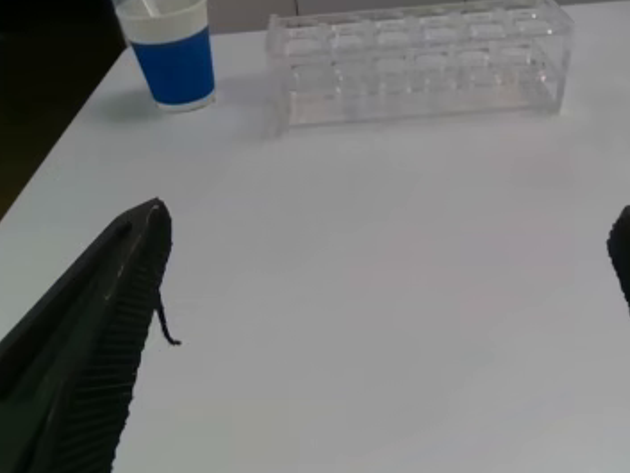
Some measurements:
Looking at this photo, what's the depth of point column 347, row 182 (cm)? From the lens, point column 347, row 182 is about 42.8cm away.
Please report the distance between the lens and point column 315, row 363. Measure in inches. Point column 315, row 363 appears at a camera distance of 12.0in.
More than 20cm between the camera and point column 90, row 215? Yes.
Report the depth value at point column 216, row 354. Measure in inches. The range from the camera to point column 216, row 354 is 12.5in.
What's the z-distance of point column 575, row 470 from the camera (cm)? Seen from the camera, point column 575, row 470 lies at a depth of 24.6cm.
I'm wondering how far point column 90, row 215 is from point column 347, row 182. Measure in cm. A string stretched from point column 347, row 182 to point column 90, row 215 would measure 19.1cm.
